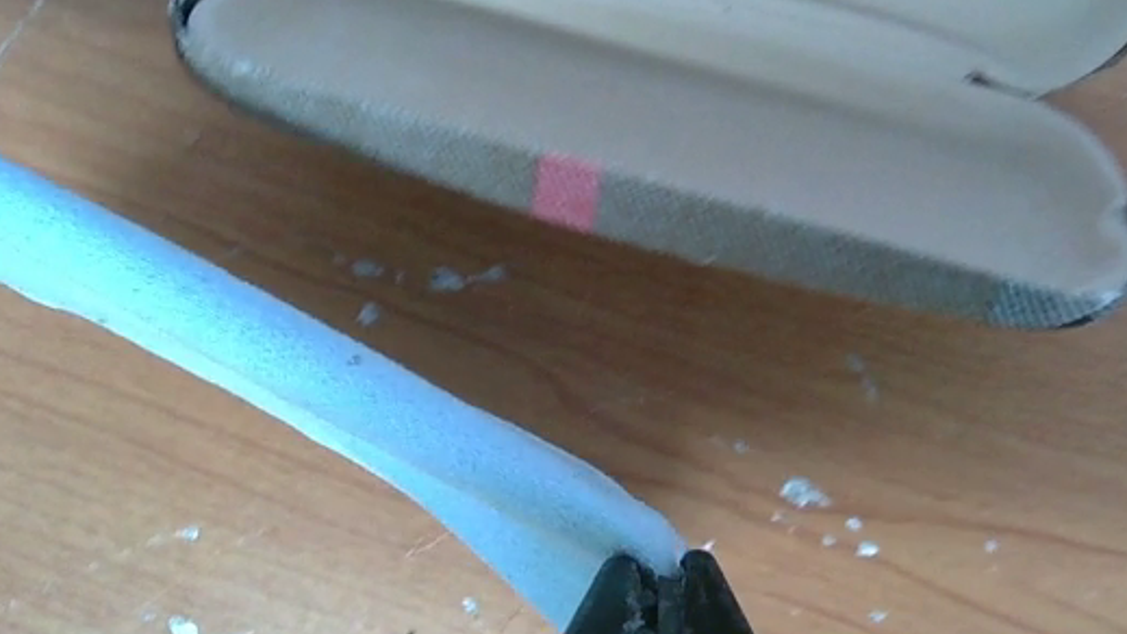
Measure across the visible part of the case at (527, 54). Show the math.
Physical span: about 16.0 cm
Edge pixels: (181, 54), (1119, 54)
Span in the image = 1119 - 181 = 938 px
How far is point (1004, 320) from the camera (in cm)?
12.3
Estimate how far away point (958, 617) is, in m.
0.164
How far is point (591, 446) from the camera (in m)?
0.167
